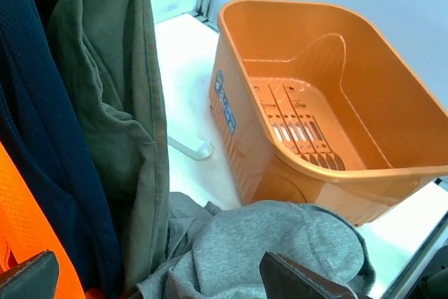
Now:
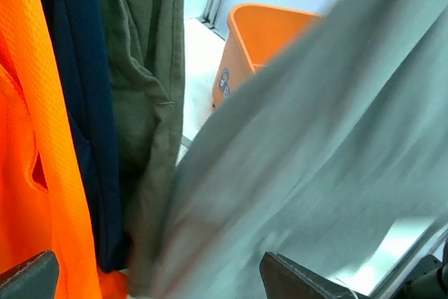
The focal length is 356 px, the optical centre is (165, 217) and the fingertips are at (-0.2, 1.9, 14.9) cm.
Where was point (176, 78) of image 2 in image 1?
[158, 119]
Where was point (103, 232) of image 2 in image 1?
[101, 267]
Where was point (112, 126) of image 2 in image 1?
[95, 179]
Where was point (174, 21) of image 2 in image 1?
[149, 65]
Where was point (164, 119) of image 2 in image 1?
[149, 158]
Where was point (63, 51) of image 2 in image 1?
[30, 127]
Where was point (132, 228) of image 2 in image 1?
[130, 259]
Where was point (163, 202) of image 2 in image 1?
[156, 234]
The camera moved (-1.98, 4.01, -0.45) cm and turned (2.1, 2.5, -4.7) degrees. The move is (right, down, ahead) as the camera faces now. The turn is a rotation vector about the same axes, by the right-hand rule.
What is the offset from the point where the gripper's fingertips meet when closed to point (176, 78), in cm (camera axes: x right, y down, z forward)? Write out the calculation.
In image 1: (158, 119)
Lens distortion: small
Corrected for the turn = (158, 119) rotated by (-2.1, -2.5, 4.7) degrees = (150, 132)
Shift in y = 132 - 78 = 54 px
Pixels from centre = 132 - 217 = -85 px
Depth = (focal length · move down - pixels from centre · move ahead) / shift = (356 · 4.01 - (-85) · (-0.45)) / 54 = (1427.56 - 38.25) / 54 = 1389.31 / 54 = 25.7 cm
Right of the camera = (x - centre x) · depth / focal length = (176 - 165) · 25.7 / 356 = 0.8 cm
Down from the camera = (y - centre y) · depth / focal length = (78 - 217) · 25.7 / 356 = -10.0 cm
From the fingertips = (right, down, depth) - fingertips = (0.8, -10.0, 25.7) - (-0.2, 1.9, 14.9) = (1.0, -11.9, 10.8) cm
Between the fingers? no
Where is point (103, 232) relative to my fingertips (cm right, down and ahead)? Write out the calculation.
In image 1: (101, 267)
Lens distortion: small
Corrected for the turn = (101, 267) rotated by (-2.1, -2.5, 4.7) degrees = (80, 275)
Shift in y = 275 - 232 = 43 px
Pixels from centre = 275 - 217 = 58 px
Depth = (focal length · move down - pixels from centre · move ahead) / shift = (356 · 4.01 - 58 · (-0.45)) / 43 = (1427.56 - (-26.1)) / 43 = 1453.66 / 43 = 33.8 cm
Right of the camera = (x - centre x) · depth / focal length = (103 - 165) · 33.8 / 356 = -5.9 cm
Down from the camera = (y - centre y) · depth / focal length = (232 - 217) · 33.8 / 356 = 1.4 cm
From the fingertips = (right, down, depth) - fingertips = (-5.9, 1.4, 33.8) - (-0.2, 1.9, 14.9) = (-5.7, -0.5, 18.9) cm
Between the fingers? no
